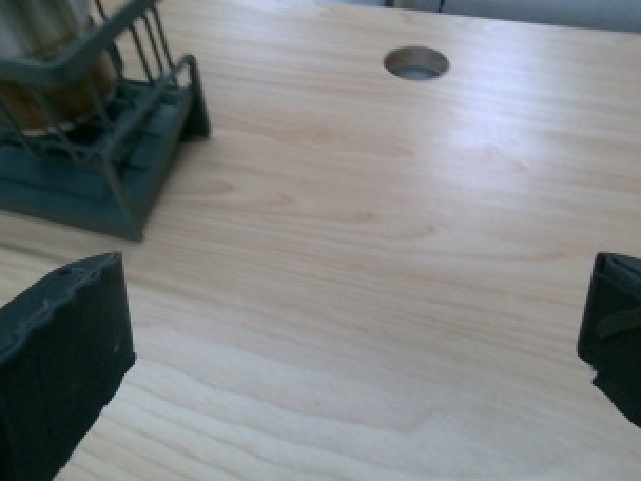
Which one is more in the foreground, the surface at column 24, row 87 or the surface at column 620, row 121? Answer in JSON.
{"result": "surface at column 24, row 87"}
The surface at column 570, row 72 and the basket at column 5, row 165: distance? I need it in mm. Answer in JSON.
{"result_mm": 377}
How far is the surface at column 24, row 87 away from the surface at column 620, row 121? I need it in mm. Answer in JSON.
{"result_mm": 340}
